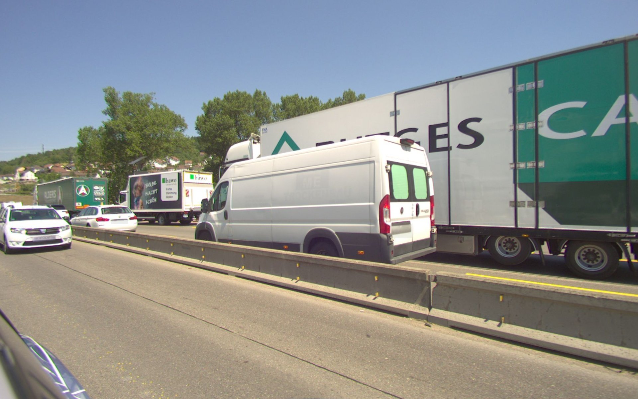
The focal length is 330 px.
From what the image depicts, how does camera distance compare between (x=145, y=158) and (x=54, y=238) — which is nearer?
(x=54, y=238)

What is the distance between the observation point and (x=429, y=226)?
5719mm

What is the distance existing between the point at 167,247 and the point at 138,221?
25.4 ft

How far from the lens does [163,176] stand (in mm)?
22468

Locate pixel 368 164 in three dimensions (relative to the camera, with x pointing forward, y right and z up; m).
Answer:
(5.44, 0.89, 0.55)

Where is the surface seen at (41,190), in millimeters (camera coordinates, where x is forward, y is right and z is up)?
(34902, -28674, 788)

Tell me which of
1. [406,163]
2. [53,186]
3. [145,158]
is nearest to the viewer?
[406,163]

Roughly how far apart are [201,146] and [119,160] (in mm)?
16604

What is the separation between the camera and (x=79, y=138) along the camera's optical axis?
62.4m

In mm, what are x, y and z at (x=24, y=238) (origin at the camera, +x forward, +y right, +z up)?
(11397, -9947, -1352)

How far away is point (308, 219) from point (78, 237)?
12.5m

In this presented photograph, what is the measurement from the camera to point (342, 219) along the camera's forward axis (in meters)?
5.69

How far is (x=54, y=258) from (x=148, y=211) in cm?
1458

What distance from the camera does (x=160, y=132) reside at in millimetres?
66024

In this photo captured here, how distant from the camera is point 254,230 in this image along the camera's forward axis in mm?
7256

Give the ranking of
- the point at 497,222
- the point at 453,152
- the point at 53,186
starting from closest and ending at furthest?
the point at 497,222, the point at 453,152, the point at 53,186

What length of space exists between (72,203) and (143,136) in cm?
3572

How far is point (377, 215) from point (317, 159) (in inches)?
64.9

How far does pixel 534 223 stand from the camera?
6395 mm

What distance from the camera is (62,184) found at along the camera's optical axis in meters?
29.5

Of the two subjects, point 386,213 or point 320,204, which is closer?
point 386,213

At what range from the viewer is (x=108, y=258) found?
9278 mm

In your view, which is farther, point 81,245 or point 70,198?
point 70,198
